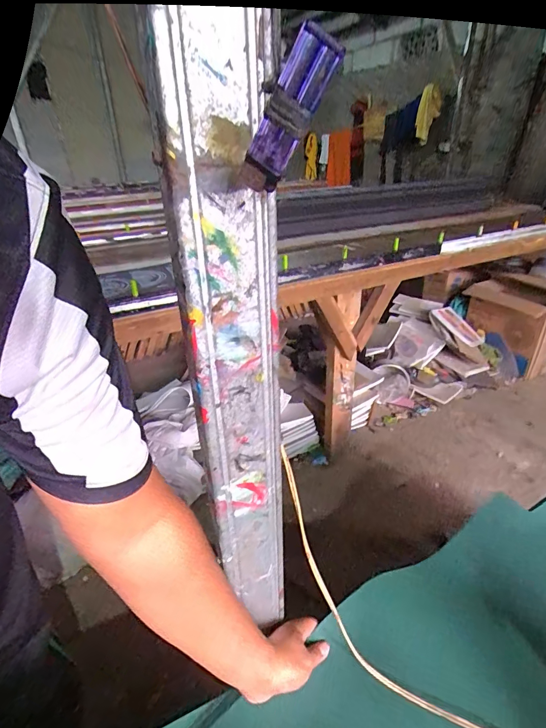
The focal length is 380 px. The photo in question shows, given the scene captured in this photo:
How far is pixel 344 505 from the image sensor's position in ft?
4.70

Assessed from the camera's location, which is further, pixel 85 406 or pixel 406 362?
pixel 406 362

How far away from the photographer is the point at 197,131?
23.6 centimetres

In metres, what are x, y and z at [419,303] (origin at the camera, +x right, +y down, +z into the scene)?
(0.784, -0.323, 2.047)

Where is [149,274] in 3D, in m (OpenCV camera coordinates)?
(-0.337, -0.246, 1.046)

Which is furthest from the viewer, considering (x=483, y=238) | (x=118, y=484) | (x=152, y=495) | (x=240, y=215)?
(x=483, y=238)

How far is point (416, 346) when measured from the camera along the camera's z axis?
1.90 meters

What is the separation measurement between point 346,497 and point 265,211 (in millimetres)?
1355

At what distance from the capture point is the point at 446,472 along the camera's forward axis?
136.2cm

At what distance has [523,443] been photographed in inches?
54.77

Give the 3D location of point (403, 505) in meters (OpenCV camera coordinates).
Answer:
(0.465, 0.505, 1.360)

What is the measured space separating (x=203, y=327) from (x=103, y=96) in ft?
0.58

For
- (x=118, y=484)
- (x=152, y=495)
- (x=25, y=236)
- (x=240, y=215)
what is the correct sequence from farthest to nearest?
(x=152, y=495), (x=118, y=484), (x=240, y=215), (x=25, y=236)

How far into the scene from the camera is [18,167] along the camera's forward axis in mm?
205

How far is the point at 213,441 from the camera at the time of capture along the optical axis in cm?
34.7

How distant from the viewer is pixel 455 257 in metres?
1.22

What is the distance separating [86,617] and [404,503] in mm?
1053

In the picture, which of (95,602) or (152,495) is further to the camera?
(95,602)

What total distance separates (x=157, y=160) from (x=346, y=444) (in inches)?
51.32

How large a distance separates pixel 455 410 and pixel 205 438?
1549 mm

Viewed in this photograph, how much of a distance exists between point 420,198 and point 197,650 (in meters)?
1.76

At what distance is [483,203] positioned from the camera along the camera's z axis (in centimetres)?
187.8

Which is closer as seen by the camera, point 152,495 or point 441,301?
point 152,495
